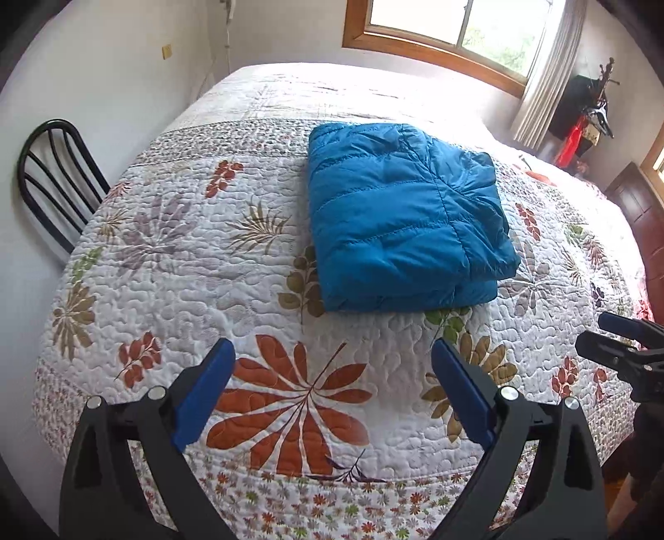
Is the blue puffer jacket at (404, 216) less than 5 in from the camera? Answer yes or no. no
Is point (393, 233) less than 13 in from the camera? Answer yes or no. yes
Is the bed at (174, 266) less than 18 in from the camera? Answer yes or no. yes
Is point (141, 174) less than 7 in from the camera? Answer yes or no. no
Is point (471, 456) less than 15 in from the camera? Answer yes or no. yes
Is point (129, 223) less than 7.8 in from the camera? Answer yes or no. no
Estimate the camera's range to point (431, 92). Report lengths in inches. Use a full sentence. The range from the camera to point (431, 92) is 29.4 in.
